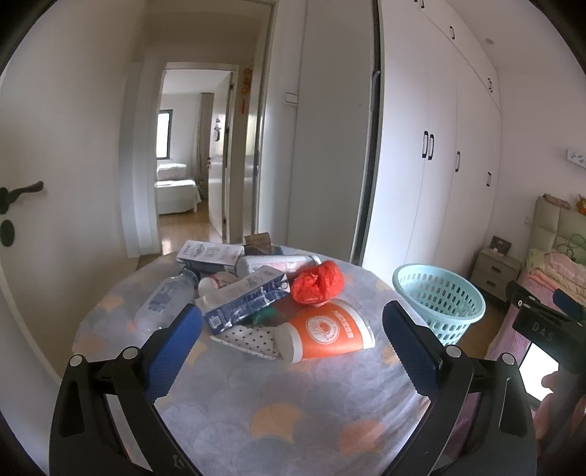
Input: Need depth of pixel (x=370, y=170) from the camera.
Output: Estimated at 0.755 metres.
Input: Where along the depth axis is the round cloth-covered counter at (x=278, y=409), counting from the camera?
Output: I'd estimate 0.192 metres.
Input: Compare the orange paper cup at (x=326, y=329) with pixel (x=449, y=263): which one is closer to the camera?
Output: Should be the orange paper cup at (x=326, y=329).
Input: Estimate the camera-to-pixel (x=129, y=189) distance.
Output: The depth is 1.832 metres.
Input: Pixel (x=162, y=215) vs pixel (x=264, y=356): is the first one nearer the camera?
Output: Nope
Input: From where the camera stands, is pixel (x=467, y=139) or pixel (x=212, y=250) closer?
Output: Pixel (x=212, y=250) is closer to the camera.
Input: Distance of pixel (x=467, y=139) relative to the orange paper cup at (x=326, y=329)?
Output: Just about 1.526 metres.
